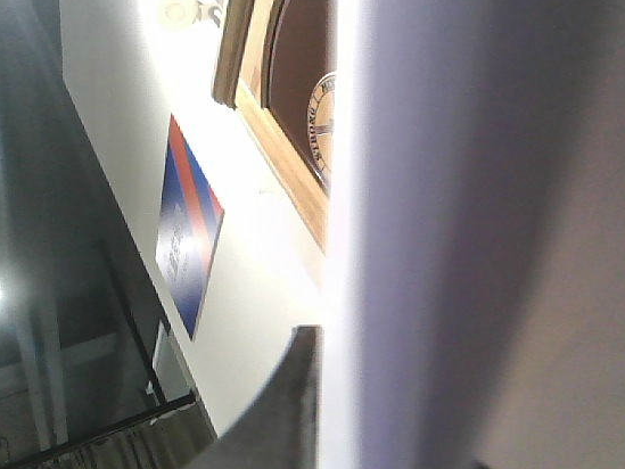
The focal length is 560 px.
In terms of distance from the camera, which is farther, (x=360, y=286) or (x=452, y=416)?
(x=452, y=416)

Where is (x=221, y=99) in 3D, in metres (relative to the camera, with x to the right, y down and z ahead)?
(-0.181, -0.268, 1.121)

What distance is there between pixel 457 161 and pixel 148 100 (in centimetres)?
156.6

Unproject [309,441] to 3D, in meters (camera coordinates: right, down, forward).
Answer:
(0.000, 0.027, 0.076)

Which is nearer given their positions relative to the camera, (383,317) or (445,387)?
(383,317)

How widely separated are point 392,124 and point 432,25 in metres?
0.016

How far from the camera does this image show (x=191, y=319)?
167.7cm

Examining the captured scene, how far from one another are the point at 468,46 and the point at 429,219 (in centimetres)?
3.1

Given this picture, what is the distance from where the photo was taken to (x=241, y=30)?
992 millimetres

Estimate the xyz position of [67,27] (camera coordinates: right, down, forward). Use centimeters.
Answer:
(-88.8, -75.2, 207.2)

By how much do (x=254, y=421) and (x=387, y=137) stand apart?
0.151 ft

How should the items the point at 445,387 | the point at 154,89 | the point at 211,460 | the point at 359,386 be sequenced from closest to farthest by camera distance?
the point at 211,460, the point at 359,386, the point at 445,387, the point at 154,89

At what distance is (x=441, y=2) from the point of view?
0.078 meters

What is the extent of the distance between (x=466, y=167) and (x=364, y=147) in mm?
26

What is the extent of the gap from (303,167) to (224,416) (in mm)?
966

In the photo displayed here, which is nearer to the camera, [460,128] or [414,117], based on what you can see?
[414,117]

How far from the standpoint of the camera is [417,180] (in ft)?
0.290

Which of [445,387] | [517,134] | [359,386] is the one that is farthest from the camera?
[517,134]

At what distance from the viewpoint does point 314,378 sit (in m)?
0.093

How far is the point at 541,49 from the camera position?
145 mm

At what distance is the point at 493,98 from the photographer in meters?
0.119

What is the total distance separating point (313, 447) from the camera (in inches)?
2.92

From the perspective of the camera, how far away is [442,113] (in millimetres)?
102
